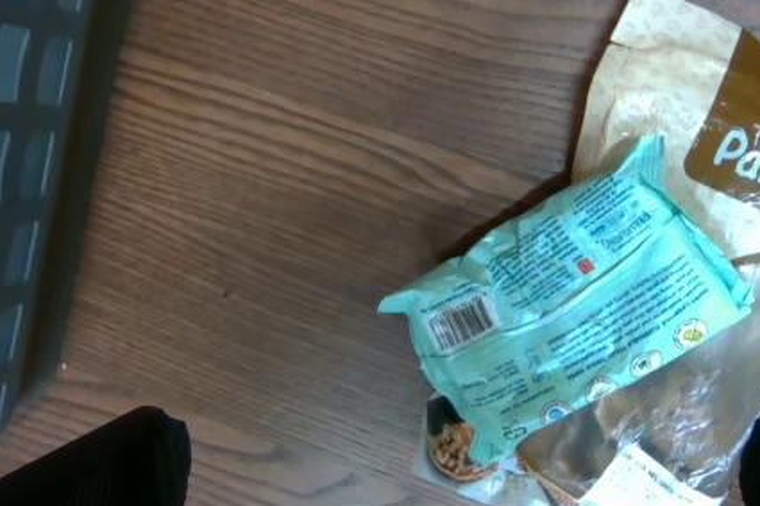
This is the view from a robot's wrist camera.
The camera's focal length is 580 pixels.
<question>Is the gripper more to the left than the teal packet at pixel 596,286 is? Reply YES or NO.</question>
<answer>YES</answer>
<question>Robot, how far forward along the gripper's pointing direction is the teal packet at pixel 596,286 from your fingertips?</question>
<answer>114 mm</answer>
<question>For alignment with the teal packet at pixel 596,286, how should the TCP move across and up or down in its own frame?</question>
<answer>right: 52 mm, down: 38 mm</answer>
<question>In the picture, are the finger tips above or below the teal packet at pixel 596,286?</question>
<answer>below</answer>
